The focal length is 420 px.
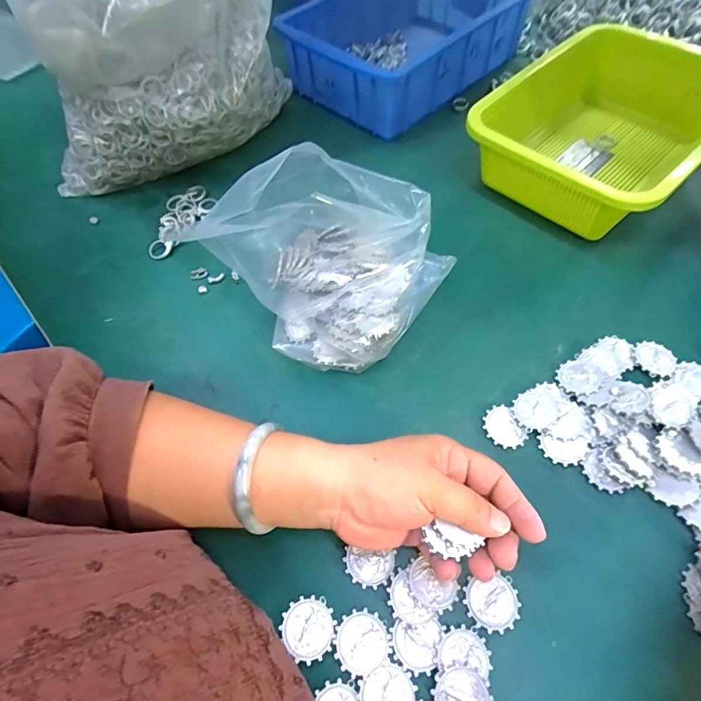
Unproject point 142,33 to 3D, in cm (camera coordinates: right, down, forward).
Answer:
(-17.7, -27.1, 36.1)

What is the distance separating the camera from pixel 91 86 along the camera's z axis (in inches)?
14.76

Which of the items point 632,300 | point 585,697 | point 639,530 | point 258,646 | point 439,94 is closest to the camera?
point 258,646

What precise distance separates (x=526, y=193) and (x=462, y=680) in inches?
16.26

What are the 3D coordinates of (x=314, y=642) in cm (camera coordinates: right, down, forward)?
(-2.2, 17.9, 25.9)

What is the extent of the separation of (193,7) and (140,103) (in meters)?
0.092

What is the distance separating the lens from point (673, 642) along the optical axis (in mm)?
251

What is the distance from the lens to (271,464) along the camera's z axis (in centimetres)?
25.1

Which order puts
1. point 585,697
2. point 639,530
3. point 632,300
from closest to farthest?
point 585,697, point 639,530, point 632,300

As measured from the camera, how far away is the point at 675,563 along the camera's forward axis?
273 millimetres

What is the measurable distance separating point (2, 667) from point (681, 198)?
61.0 centimetres

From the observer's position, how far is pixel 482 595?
268 mm

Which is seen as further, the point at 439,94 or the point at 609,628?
the point at 439,94

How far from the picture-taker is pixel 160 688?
164 millimetres

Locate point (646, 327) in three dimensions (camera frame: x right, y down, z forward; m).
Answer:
(0.255, -0.019, 0.364)

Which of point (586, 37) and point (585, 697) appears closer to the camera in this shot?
point (585, 697)

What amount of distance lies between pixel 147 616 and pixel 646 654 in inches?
10.95

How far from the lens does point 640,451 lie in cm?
30.3

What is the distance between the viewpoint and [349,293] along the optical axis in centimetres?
34.6

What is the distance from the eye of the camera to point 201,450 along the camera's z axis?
0.259 metres

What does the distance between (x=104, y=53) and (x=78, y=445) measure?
33.9cm

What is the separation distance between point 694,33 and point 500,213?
32.1 cm
